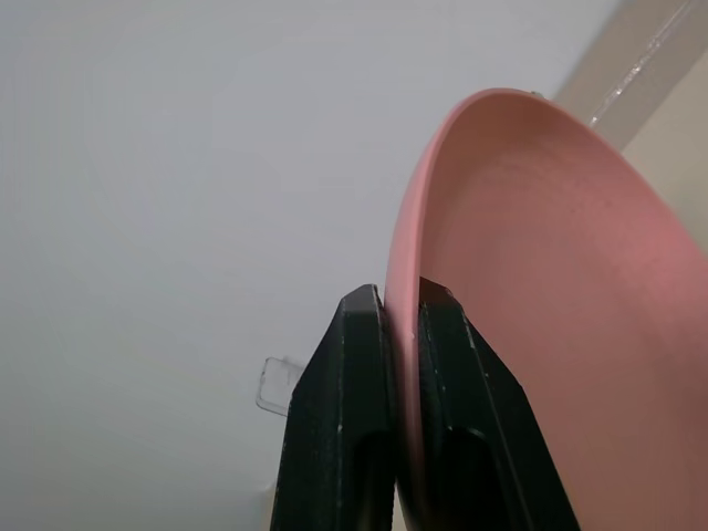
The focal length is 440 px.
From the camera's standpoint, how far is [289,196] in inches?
25.23

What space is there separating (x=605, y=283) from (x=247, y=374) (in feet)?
2.255

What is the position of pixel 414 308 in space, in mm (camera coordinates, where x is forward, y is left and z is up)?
(74, -11, -7)

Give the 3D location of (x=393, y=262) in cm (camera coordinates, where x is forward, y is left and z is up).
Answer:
(8.6, -0.9, 0.1)

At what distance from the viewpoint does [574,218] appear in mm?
182

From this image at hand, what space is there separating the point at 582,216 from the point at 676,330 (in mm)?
64

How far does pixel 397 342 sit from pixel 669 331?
0.561ft

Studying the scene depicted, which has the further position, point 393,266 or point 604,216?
point 604,216

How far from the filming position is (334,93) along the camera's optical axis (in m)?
0.578

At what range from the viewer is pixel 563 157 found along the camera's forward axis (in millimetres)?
171

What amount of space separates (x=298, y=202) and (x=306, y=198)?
0.015 meters

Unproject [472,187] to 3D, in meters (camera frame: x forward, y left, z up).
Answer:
(0.141, -0.040, 0.025)

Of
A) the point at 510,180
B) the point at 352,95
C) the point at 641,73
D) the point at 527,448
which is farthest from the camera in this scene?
the point at 352,95

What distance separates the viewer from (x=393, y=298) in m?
0.079

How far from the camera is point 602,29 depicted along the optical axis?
509 mm

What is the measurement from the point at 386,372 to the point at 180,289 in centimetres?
68.9

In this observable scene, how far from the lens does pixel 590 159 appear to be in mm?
177

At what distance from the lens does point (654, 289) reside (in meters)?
0.190

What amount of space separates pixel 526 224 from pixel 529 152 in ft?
0.087

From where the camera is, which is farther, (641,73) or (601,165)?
(641,73)

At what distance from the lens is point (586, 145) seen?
0.567 ft

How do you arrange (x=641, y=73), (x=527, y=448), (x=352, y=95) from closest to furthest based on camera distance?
(x=527, y=448) < (x=641, y=73) < (x=352, y=95)

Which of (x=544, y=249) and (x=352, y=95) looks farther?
(x=352, y=95)
